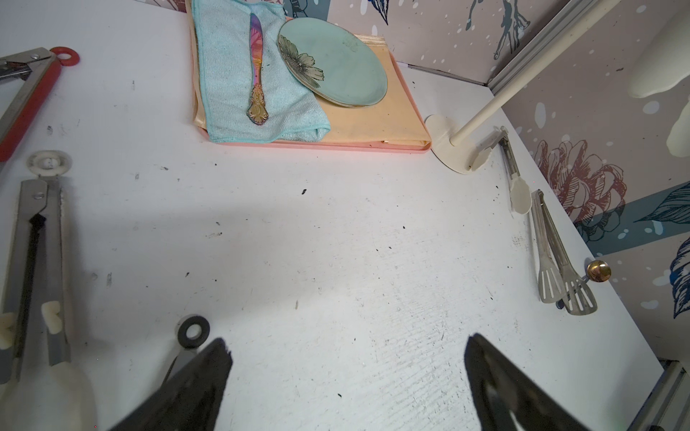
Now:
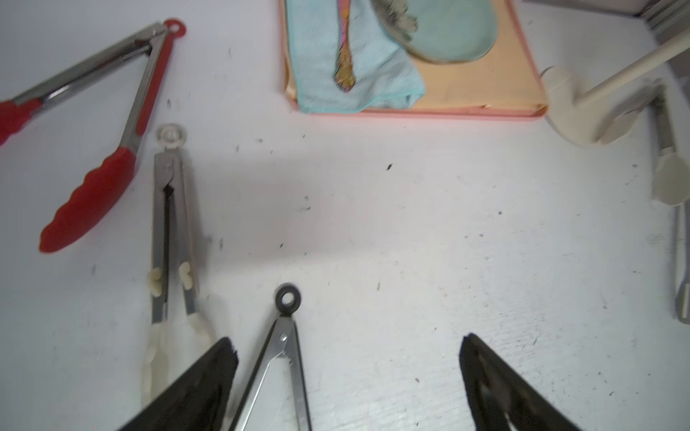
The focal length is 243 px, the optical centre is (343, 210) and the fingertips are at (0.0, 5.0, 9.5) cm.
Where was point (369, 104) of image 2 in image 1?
[281, 136]
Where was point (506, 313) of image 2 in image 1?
[416, 314]
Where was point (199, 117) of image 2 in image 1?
[89, 144]
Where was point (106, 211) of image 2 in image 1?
out of view
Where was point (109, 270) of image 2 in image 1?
out of view
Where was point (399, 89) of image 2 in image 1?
[307, 124]
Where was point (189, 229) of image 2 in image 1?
[63, 264]
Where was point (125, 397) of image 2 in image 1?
out of view
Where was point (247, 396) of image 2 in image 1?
out of view
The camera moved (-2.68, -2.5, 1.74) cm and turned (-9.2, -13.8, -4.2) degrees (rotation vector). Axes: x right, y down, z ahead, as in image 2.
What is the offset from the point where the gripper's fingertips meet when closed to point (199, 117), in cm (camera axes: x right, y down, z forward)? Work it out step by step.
In image 1: (89, 144)
Lens distortion: small, but non-square pixels can throw off triangulation
Depth by eye ~ 25.7 cm
Right of the camera ~ -15.2 cm
Down from the camera ~ -9.3 cm
Offset = (right, down, depth) - fingertips = (-15.2, -9.3, 25.7) - (0.0, 5.0, 9.5) = (-15.2, -14.3, 16.2) cm
If I closed now, would that point be between the fingertips? no
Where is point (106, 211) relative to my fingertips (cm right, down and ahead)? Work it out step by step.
In image 1: out of view, so can't triangulate
Depth by eye ~ 21.1 cm
Right of the camera = (x - centre x) * depth / focal length = (106 - 343) * 21.1 / 243 = -20.6 cm
Down from the camera = (y - centre y) * depth / focal length = (211 - 210) * 21.1 / 243 = 0.1 cm
Offset = (right, down, depth) - fingertips = (-20.6, 0.1, 21.1) - (0.0, 5.0, 9.5) = (-20.6, -4.9, 11.6) cm
If I closed now, would that point be between the fingertips? no
